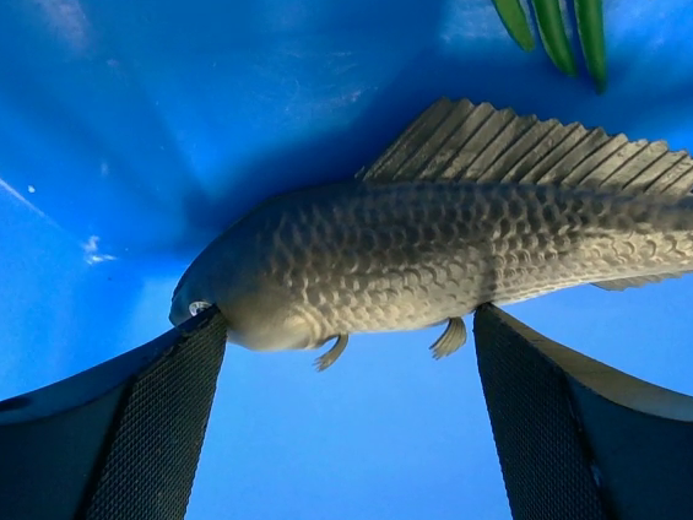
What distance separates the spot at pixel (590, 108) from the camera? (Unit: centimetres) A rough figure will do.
12 centimetres
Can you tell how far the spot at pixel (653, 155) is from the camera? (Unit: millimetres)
115 millimetres
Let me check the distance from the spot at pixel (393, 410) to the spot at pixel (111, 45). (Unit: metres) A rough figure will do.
0.12 metres
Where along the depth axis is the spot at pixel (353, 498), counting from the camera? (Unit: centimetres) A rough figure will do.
14 centimetres
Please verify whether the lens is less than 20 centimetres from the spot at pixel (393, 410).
yes
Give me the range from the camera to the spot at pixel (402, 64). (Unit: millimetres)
104 millimetres
